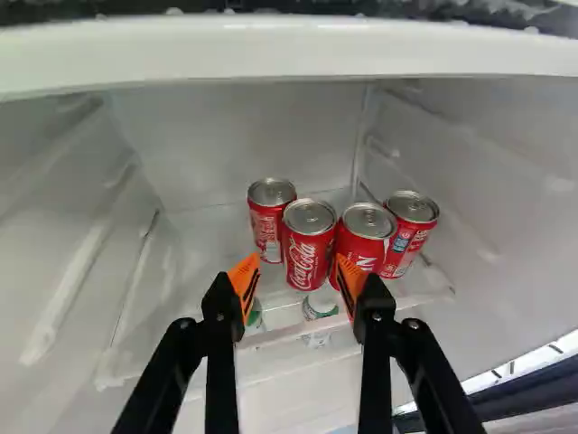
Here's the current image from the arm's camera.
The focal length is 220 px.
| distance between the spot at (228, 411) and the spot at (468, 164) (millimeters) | 282 |
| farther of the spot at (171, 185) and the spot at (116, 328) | spot at (171, 185) |
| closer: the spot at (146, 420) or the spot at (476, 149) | spot at (146, 420) |
